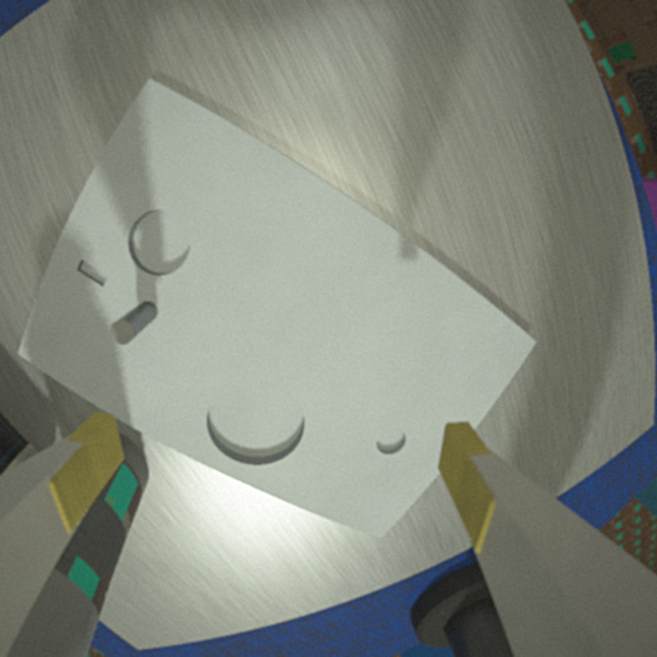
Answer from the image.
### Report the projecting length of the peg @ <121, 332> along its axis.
approx. 1.2 in

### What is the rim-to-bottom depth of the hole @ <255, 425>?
approx. 0.3 in

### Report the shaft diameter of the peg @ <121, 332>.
approx. 0.3 in

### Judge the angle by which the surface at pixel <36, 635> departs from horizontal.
approx. 71 degrees

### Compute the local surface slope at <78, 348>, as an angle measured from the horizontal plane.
approx. 0 degrees

